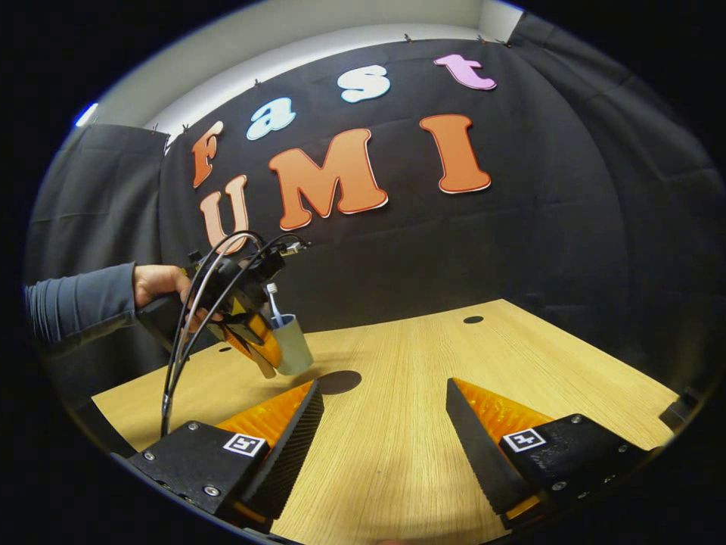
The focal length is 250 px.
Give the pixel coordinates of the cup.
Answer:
[293,344]

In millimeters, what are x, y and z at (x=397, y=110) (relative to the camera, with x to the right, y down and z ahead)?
(97, -585, 604)

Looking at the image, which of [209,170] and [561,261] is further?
[209,170]

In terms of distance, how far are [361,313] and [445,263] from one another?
1.051 ft

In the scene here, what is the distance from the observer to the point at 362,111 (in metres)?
0.634

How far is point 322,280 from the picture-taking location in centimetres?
78.9

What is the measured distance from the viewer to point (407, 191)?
0.654 metres

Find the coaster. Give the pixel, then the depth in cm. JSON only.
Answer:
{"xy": [339, 381], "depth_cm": 38.6}

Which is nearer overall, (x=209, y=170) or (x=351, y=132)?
(x=351, y=132)

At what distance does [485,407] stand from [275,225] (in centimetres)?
83.7

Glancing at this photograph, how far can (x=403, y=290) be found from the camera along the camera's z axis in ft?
2.367

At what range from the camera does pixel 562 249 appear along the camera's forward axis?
0.544 meters

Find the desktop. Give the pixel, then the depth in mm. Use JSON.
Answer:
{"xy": [422, 356], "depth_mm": 422}

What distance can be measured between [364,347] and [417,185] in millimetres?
515

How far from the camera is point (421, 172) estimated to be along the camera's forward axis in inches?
24.78

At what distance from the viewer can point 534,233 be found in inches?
22.32

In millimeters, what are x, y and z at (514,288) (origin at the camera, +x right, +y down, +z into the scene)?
(449, 52, 620)

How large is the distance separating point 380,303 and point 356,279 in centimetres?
11.2

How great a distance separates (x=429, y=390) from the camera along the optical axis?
0.962 feet

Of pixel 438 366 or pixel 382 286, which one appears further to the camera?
pixel 382 286
